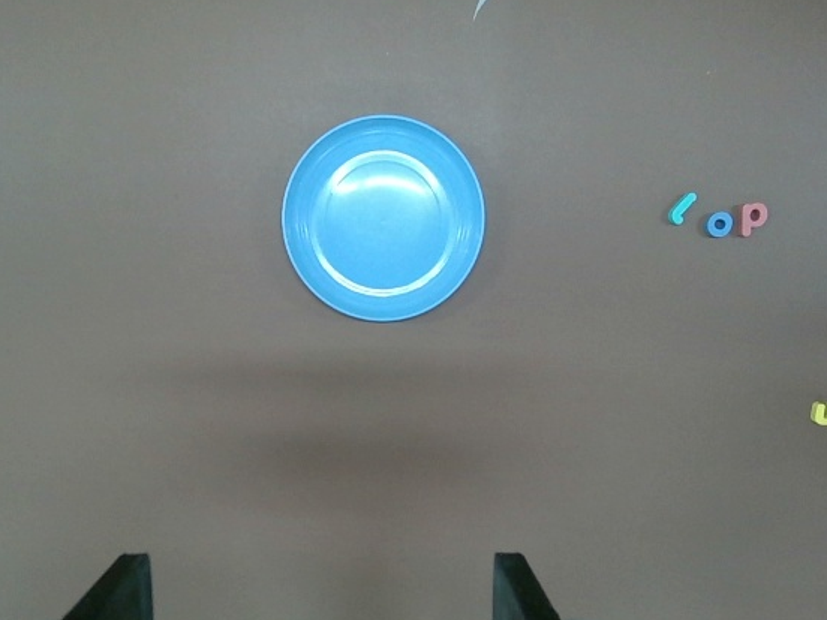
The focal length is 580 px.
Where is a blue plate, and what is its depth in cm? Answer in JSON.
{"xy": [384, 213], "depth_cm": 58.1}
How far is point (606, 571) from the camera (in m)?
0.663
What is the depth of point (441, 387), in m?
0.623
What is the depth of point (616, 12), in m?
0.549
